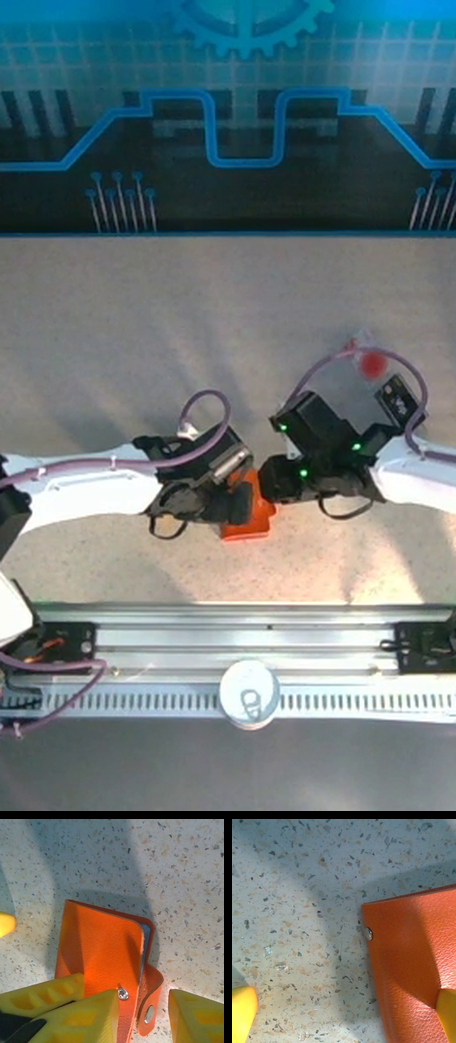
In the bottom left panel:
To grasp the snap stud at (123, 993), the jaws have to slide left.
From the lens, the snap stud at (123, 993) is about 12.0 centimeters away.
